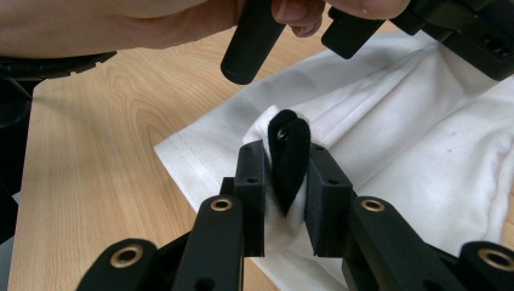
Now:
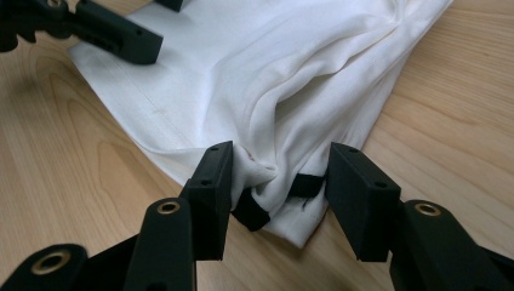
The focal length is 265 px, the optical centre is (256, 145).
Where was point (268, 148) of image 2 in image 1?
hidden
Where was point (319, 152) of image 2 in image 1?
hidden
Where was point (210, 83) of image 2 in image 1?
hidden
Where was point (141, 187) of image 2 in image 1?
hidden
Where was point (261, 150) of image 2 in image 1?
hidden
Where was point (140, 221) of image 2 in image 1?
hidden
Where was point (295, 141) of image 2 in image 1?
hidden
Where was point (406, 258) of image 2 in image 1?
on the gripper
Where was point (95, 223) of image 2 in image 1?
hidden
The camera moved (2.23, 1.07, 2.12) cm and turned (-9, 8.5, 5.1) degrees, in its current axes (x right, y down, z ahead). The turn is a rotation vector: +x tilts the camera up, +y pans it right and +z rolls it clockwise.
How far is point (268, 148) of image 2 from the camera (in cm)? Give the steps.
Same point in image 1: hidden, so can't triangulate
Depth ≈ 9.1 cm
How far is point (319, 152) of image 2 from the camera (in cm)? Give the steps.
Same point in image 1: hidden, so can't triangulate
Depth ≈ 9.4 cm
